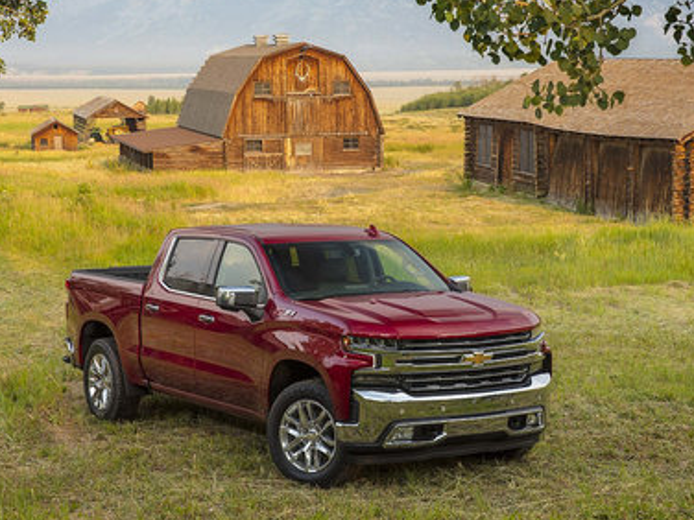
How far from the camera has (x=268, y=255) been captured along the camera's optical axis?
10198mm

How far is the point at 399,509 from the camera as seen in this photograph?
856 cm

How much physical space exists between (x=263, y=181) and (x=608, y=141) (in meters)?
19.3

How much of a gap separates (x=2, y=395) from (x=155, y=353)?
2.38 m

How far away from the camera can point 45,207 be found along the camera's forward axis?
107ft

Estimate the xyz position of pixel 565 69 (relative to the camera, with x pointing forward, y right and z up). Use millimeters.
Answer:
(7073, 1235, 1078)

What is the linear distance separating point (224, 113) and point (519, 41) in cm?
5623

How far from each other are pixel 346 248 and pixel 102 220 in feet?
69.0

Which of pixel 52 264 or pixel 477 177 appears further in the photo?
pixel 477 177

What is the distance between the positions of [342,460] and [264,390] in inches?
40.5

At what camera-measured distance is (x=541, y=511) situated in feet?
28.2

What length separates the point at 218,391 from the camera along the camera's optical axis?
10333 millimetres

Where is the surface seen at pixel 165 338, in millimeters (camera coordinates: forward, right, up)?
(10925, -1586, -684)

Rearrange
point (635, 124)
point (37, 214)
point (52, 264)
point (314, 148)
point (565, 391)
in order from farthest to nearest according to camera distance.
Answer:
point (314, 148) → point (635, 124) → point (37, 214) → point (52, 264) → point (565, 391)

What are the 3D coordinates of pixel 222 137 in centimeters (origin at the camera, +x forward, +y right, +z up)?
(6225, -620, 611)

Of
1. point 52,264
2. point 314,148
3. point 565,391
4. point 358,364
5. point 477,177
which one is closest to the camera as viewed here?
point 358,364

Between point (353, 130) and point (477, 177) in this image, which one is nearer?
point (477, 177)

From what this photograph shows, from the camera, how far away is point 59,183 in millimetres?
46969

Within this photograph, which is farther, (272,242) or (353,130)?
(353,130)

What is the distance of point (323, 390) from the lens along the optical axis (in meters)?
9.12

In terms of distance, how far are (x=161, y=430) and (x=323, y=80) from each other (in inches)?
2109

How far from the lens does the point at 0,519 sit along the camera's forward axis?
7.46 meters

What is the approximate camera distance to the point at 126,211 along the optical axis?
3291cm
